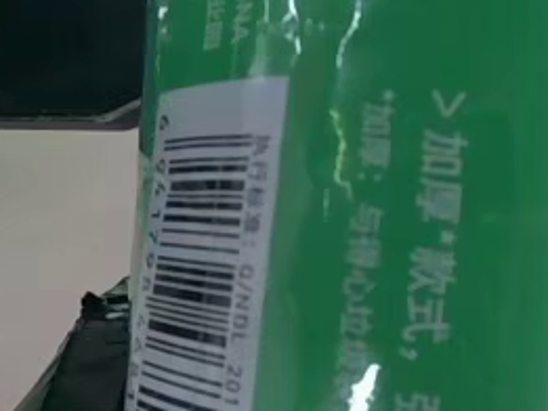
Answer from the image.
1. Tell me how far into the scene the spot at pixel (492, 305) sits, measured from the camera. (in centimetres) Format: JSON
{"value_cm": 5.2}
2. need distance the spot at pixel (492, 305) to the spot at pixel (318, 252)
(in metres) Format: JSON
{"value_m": 0.012}
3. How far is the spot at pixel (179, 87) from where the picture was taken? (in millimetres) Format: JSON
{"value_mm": 60}
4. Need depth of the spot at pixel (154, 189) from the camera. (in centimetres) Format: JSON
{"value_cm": 6.1}
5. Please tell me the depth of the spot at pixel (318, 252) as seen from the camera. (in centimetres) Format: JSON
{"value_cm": 5.4}
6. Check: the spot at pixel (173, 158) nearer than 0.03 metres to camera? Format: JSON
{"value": false}
